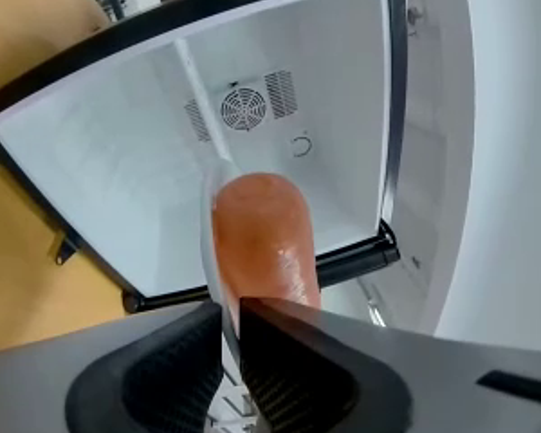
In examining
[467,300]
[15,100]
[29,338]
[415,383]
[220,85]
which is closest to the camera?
[415,383]

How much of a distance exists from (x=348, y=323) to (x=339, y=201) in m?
0.430

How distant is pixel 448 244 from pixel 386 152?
1.748 meters

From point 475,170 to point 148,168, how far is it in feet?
5.098

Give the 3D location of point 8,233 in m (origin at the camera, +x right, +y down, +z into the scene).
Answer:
(-0.301, 0.034, 0.236)

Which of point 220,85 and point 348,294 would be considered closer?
point 220,85

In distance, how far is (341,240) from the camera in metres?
0.459

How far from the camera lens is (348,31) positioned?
0.262m

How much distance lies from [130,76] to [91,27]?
1.186 ft

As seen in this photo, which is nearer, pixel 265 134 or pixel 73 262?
pixel 73 262

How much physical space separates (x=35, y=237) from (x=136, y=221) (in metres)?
0.194

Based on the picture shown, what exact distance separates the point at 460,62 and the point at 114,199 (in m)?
1.518

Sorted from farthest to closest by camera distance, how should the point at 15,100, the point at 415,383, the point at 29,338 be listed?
the point at 29,338, the point at 15,100, the point at 415,383

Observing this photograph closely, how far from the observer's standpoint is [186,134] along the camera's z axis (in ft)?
1.514

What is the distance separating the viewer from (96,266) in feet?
1.315

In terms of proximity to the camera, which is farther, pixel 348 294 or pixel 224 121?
pixel 348 294

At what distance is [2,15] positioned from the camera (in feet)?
0.701

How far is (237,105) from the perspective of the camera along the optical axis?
44.0 centimetres

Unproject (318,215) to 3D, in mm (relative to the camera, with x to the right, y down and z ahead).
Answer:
(87, -1, 500)

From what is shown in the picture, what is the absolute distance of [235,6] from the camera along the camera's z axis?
0.574ft

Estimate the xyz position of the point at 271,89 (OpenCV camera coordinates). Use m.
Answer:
(0.006, -0.220, 0.441)

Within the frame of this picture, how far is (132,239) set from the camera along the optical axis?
1.435 ft

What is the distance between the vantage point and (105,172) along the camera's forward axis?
1.284 ft
